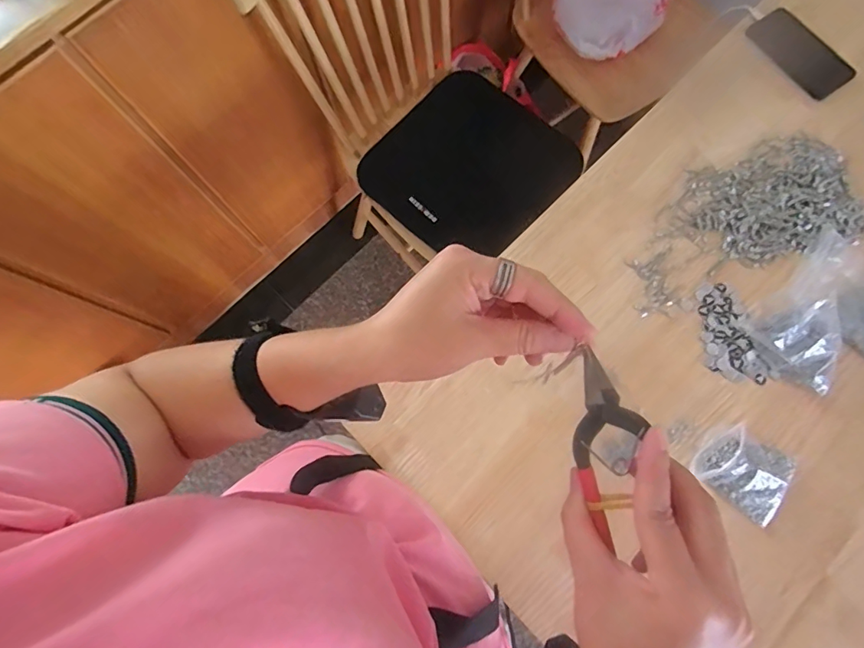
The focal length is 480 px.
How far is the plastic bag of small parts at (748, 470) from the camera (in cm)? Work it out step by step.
Opposite edges: (700, 445), (782, 501)
Physical size parallel to the image plane ≈ 11.5 cm
Size in the image = √((782 − 700)² + (501 − 445)²) = 99 px
Distance from the camera = focal length × physical size ÷ size in the image = 480 × 11.5 ÷ 99 = 55.8 cm
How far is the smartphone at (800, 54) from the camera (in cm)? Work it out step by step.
Opposite edges: (761, 18), (839, 88)
Physical size parallel to the image plane ≈ 15.3 cm
Size in the image = √((839 − 761)² + (88 − 18)²) = 105 px
Distance from the camera = focal length × physical size ÷ size in the image = 480 × 15.3 ÷ 105 = 69.9 cm
